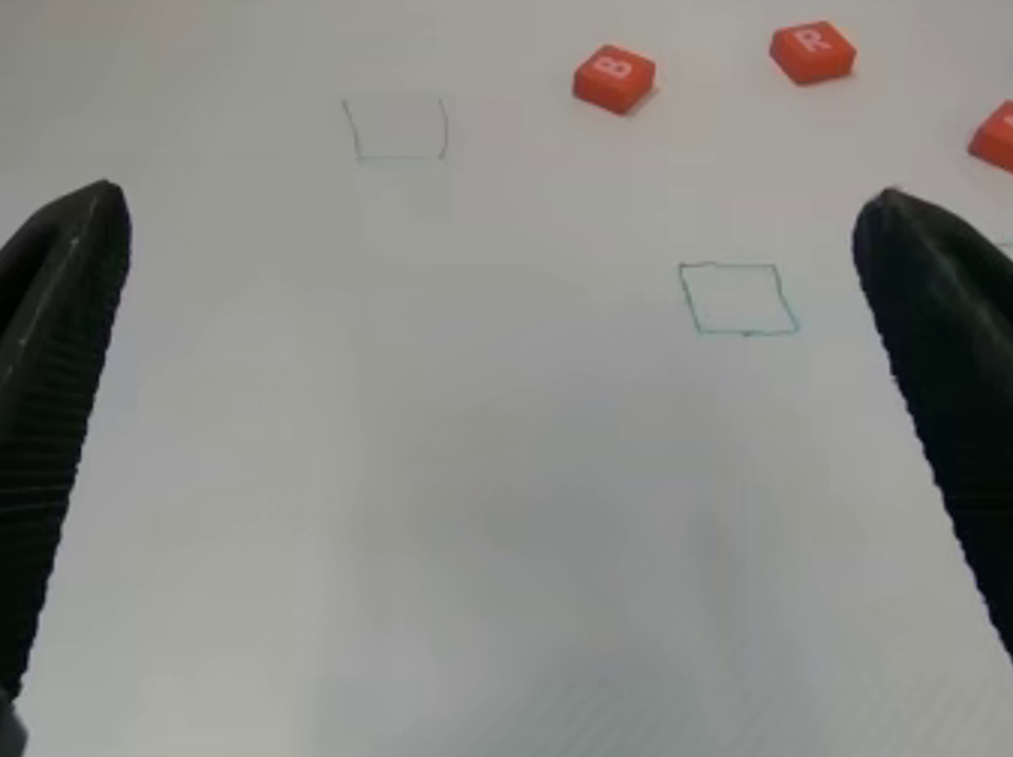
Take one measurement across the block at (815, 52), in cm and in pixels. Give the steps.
Physical span: about 3.6 cm
Edge pixels: (778, 60), (851, 45)
Span in pixels = sqrt((851 - 778)^2 + (60 - 45)^2) = 75 px
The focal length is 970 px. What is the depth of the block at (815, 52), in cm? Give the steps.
Depth = focal length * physical span / span in pixels = 970 * 3.6 / 75 = 46.6 cm
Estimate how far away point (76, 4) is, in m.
0.570
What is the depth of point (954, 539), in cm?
31.5
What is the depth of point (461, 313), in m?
0.391
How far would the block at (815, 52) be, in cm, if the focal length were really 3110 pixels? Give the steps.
Depth = focal length * physical span / span in pixels = 3110 * 3.6 / 75 = 149.3 cm
